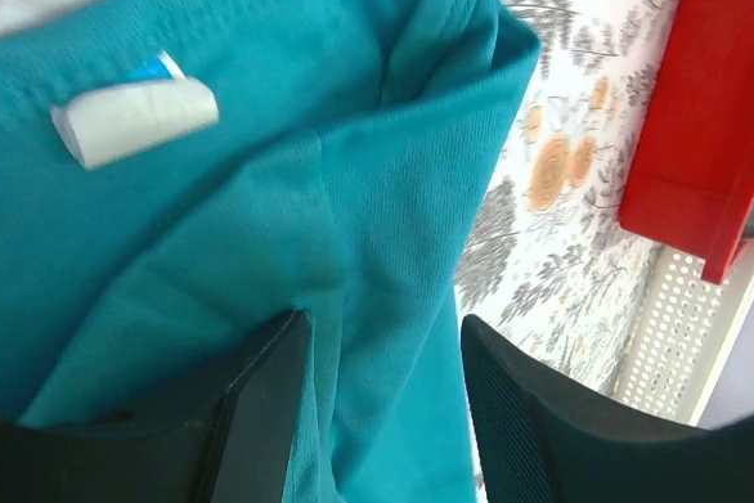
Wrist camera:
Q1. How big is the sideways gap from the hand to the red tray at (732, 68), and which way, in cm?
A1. Right: 20.9cm.

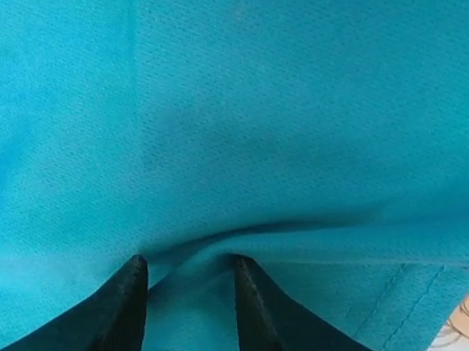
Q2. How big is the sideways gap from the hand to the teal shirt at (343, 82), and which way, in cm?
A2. Right: 3.6cm.

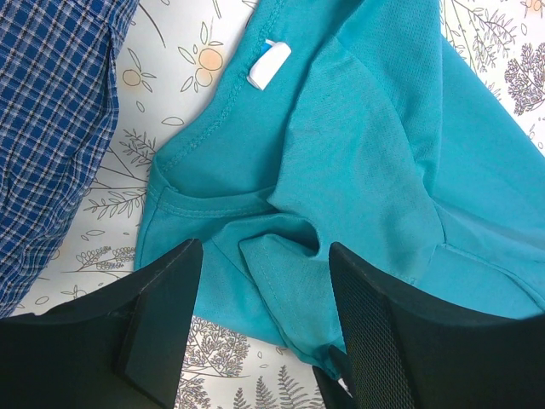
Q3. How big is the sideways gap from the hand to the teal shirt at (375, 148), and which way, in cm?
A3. Right: 7.3cm.

